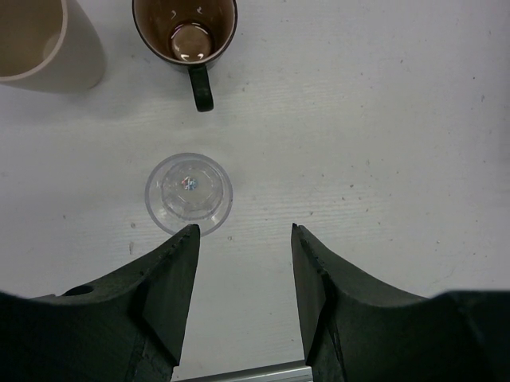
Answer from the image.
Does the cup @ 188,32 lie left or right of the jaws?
Left.

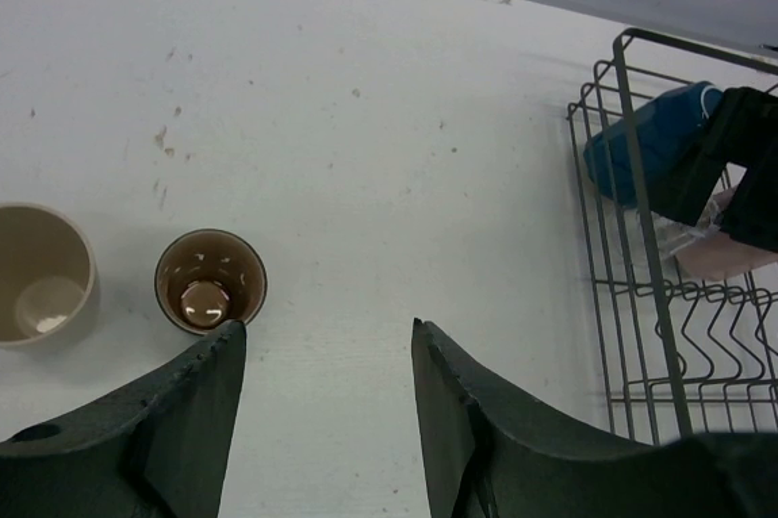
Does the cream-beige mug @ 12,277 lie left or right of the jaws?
Left.

